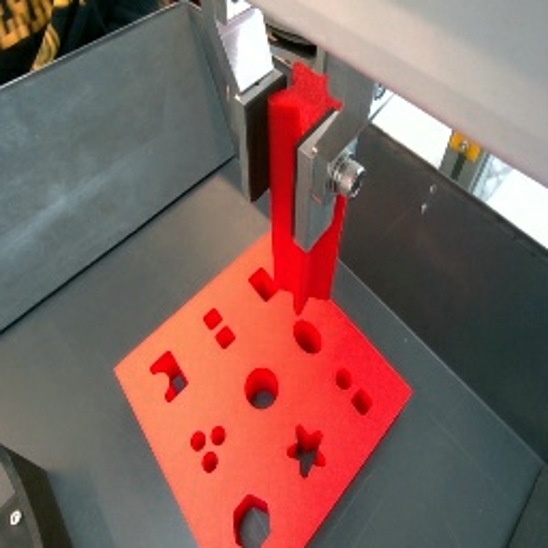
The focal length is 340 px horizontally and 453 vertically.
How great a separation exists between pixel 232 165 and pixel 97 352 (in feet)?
1.024

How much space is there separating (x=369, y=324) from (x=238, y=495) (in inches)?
9.15

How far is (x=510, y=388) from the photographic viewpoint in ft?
1.180

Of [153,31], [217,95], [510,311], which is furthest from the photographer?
[217,95]

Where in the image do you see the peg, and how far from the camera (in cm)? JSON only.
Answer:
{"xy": [285, 206], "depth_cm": 15.5}

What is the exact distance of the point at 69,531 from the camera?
0.335m

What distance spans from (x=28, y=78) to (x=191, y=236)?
277mm

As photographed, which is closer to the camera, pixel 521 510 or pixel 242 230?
pixel 521 510

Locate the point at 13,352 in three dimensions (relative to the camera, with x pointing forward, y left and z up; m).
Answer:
(0.428, 0.328, -0.076)

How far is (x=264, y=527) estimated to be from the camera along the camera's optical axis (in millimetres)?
331

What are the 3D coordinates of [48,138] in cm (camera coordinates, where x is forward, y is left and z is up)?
(46.8, 31.1, 14.4)

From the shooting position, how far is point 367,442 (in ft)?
1.058

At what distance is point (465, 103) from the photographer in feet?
0.214

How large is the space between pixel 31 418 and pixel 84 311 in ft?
0.375

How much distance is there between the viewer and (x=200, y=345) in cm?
37.3

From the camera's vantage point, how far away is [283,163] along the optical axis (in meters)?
0.143

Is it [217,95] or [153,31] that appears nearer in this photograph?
[153,31]

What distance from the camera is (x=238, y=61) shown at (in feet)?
0.413
